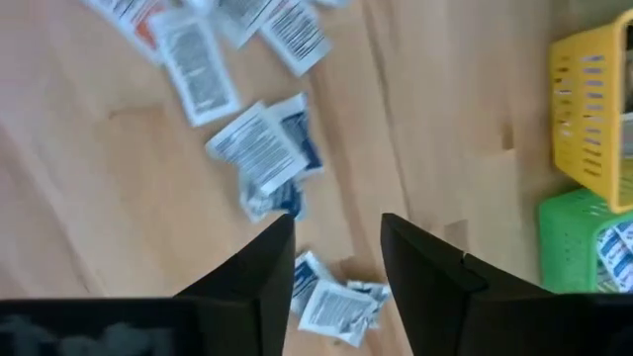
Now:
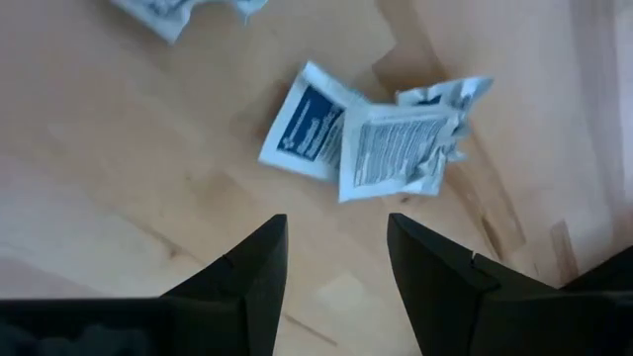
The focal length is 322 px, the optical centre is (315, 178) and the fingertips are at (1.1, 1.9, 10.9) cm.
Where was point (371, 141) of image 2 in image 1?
[326, 301]
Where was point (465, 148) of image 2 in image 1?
[380, 322]
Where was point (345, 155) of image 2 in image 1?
[310, 303]
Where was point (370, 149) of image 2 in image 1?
[324, 305]
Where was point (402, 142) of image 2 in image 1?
[343, 307]
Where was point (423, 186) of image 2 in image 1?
[350, 338]
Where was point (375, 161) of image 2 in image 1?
[325, 312]
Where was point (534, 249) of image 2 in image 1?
out of view
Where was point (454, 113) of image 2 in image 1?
[375, 301]
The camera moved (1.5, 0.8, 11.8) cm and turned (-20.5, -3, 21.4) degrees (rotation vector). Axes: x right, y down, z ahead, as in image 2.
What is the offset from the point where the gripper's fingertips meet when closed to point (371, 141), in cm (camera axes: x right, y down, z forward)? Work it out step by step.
In image 1: (326, 301)
Lens distortion: small
Corrected for the turn = (326, 301) rotated by (20.5, 3, -21.4) degrees = (363, 168)
Parallax in y = 168 - 141 = 27 px
Pixels from centre = 168 - 178 = -10 px
Depth = (focal length * move down - pixels from centre * move ahead) / parallax = (322 * 0.8 - (-10) * 11.8) / 27 = (257.6 - (-118)) / 27 = 375.6 / 27 = 13.9 cm
Right of the camera = (x - centre x) * depth / focal length = (371 - 315) * 13.9 / 322 = 2.4 cm
Down from the camera = (y - centre y) * depth / focal length = (141 - 178) * 13.9 / 322 = -1.6 cm
From the fingertips = (right, down, depth) - fingertips = (2.4, -1.6, 13.9) - (1.1, 1.9, 10.9) = (1.3, -3.5, 3.0) cm
Would the fingertips close on that exact spot? no
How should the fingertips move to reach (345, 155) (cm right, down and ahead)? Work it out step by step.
In image 1: (310, 303)
Lens distortion: small
Corrected for the turn = (310, 303) rotated by (20.5, 3, -21.4) degrees = (349, 175)
Parallax in y = 175 - 155 = 20 px
Pixels from centre = 175 - 178 = -3 px
Depth = (focal length * move down - pixels from centre * move ahead) / parallax = (322 * 0.8 - (-3) * 11.8) / 20 = (257.6 - (-35.4)) / 20 = 293 / 20 = 14.7 cm
Right of the camera = (x - centre x) * depth / focal length = (345 - 315) * 14.7 / 322 = 1.4 cm
Down from the camera = (y - centre y) * depth / focal length = (155 - 178) * 14.7 / 322 = -1.0 cm
From the fingertips = (right, down, depth) - fingertips = (1.4, -1.0, 14.7) - (1.1, 1.9, 10.9) = (0.3, -2.9, 3.8) cm
Would the fingertips close on that exact spot? no
